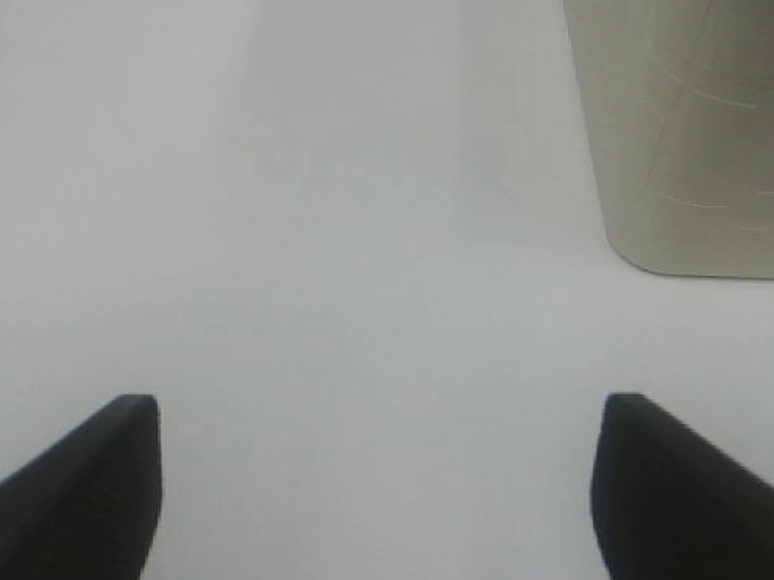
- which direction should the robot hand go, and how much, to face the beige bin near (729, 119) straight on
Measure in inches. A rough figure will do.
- Right: 6 inches, up: 0 inches.
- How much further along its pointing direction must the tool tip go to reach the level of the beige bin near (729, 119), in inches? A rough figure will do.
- About 9 inches.
